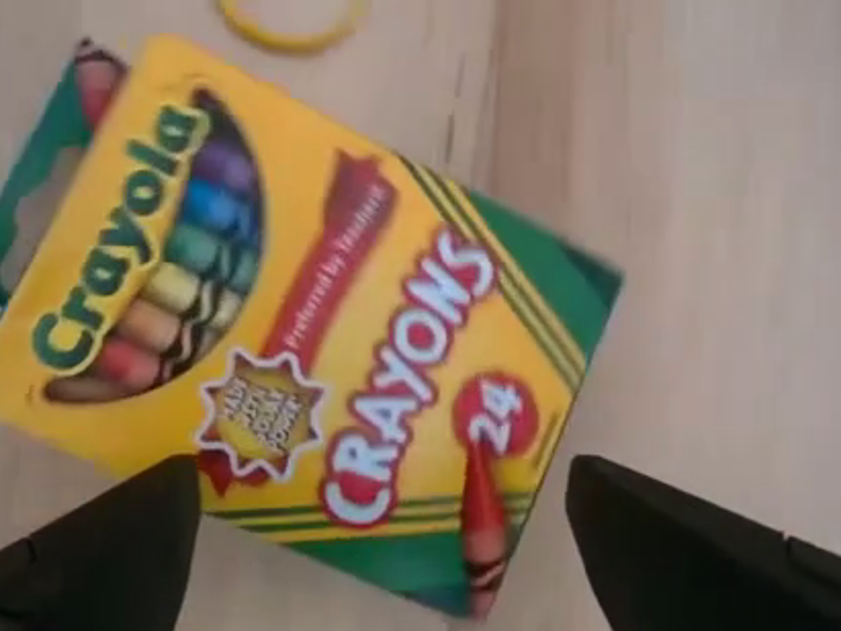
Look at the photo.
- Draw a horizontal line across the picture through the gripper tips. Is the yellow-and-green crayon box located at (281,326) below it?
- no
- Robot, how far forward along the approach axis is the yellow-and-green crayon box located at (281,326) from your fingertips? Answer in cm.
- 0.9cm
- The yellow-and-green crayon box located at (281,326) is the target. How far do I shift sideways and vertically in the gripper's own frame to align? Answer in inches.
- left by 0.7in / up by 1.0in
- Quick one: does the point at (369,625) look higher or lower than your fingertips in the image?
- lower
